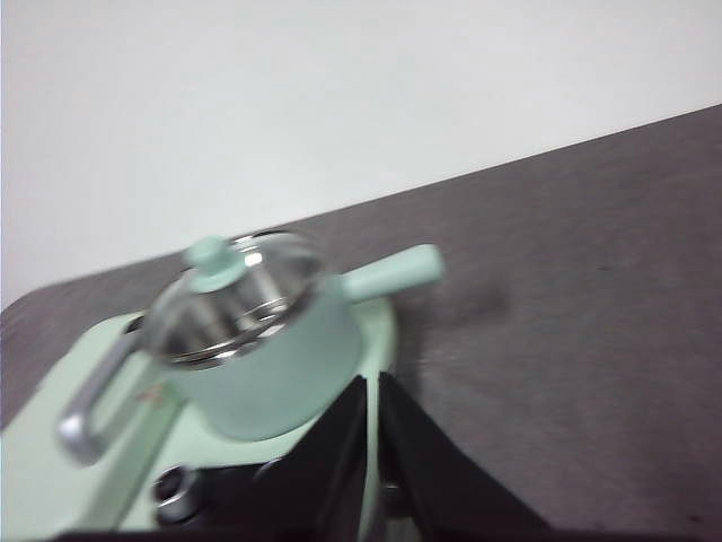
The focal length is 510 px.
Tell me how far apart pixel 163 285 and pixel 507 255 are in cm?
54.5

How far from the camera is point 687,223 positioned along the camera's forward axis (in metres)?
0.496

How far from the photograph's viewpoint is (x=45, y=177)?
856 mm

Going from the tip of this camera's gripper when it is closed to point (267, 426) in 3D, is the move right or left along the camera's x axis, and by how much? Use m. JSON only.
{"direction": "left", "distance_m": 0.076}

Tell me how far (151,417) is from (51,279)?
2.390ft

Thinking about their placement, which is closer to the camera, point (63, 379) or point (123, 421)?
point (123, 421)

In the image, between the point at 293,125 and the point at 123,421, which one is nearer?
the point at 123,421

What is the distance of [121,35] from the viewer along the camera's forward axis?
709 mm

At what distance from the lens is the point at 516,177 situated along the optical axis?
0.689 metres

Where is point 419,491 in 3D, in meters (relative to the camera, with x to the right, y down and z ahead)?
(0.007, 0.032, 0.074)

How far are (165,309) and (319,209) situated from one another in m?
0.440

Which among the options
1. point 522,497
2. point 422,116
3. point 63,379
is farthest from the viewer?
point 422,116

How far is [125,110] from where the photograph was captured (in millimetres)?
770

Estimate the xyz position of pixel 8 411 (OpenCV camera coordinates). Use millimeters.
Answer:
(-466, 184, 656)

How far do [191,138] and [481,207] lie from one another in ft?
1.484

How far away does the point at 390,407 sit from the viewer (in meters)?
0.102

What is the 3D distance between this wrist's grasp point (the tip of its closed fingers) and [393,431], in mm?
30

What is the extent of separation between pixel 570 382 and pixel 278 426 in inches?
8.83

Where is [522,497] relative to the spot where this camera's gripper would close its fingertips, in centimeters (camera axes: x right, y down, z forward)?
(9.9, 11.9, 21.1)

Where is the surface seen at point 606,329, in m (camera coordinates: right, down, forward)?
(0.196, 0.050, 0.423)

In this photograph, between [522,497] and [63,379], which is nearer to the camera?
[522,497]

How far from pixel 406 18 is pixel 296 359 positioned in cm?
49.2

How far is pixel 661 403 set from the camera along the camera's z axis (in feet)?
1.159

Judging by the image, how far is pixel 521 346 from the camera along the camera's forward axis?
0.440 meters

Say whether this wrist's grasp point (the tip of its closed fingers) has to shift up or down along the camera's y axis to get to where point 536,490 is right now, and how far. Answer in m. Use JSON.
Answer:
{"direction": "down", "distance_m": 0.115}

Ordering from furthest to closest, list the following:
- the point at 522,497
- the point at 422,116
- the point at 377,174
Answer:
the point at 377,174 > the point at 422,116 > the point at 522,497

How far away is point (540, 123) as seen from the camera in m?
0.701
